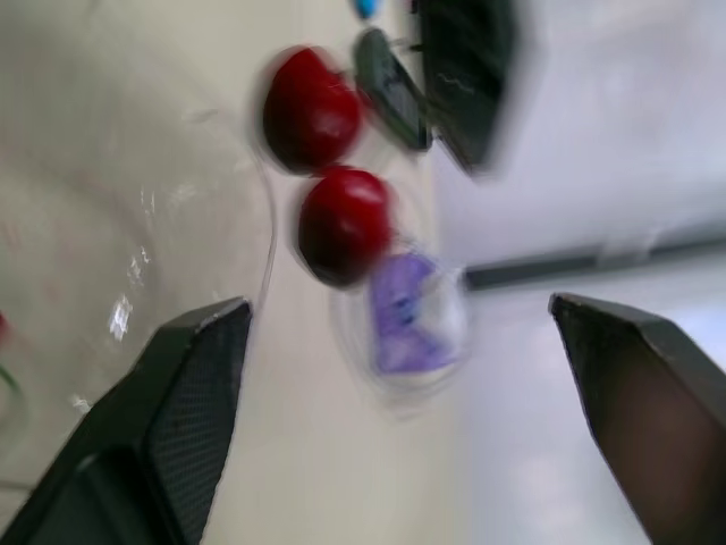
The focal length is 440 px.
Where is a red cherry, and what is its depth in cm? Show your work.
Pixel: (344, 227)
Edges: (311, 269), (379, 181)
Apparent size = √((379 - 311)² + (269 - 181)²) = 111 px
Real size ≈ 2.6 cm
Distance = focal length × real size / apparent size = 440 × 2.6 / 111 = 10.3 cm
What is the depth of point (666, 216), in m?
0.773
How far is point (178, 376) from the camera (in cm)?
6.3
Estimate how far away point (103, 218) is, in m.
0.204
